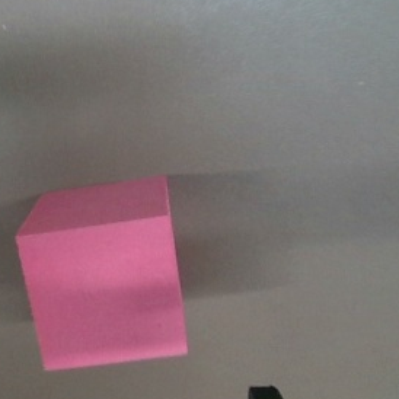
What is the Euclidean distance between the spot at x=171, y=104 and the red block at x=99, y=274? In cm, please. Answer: 8.9 centimetres
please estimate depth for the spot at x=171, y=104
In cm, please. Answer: 25.1 centimetres
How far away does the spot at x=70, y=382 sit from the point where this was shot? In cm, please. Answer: 29.4 centimetres
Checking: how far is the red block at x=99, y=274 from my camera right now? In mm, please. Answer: 201 millimetres
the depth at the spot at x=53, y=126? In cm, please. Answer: 25.0 centimetres
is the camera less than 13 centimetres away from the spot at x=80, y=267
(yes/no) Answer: no
